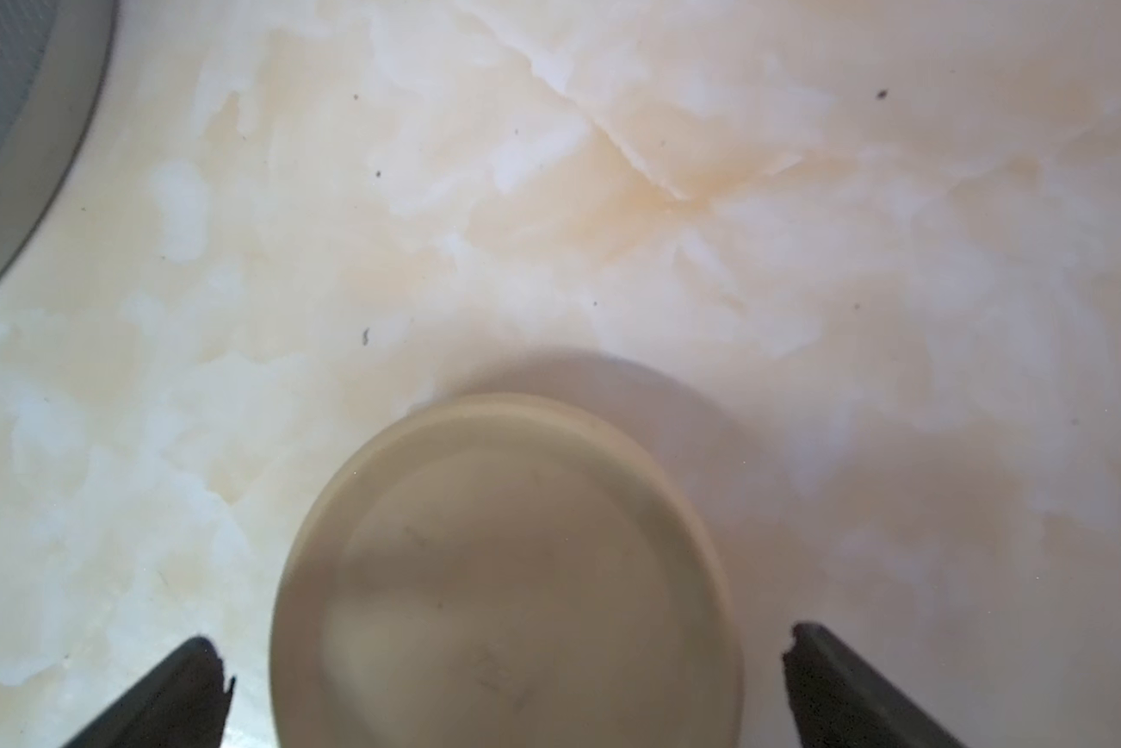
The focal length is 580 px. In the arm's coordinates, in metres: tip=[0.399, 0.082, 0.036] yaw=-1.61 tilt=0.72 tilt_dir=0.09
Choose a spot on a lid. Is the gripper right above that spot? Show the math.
Lid: pixel (509, 554)
Where the gripper would land: (513, 655)
Error right in the picture ≈ -0.001 m
Error up in the picture ≈ 0.015 m
Picture right, in the arm's axes = (cos(yaw), sin(yaw)) = (cos(-1.61), sin(-1.61)) = (-0.039, -0.999)
Picture up, in the arm's axes = (-sin(yaw), cos(yaw)) = (0.999, -0.039)
Move = error right * picture right + error up * picture up = -0.001 * (-0.039, -0.999) + 0.015 * (0.999, -0.039) = (0.015, 0.000) m
Goal = tip + move = (0.399, 0.082) + (0.015, 0.000) = (0.414, 0.082) m
Distance to move = sqrt(0.015^2 + 0.000^2) = 0.015 m
Lined up (within 0.02 m)? 0.015 < 0.02, so yes
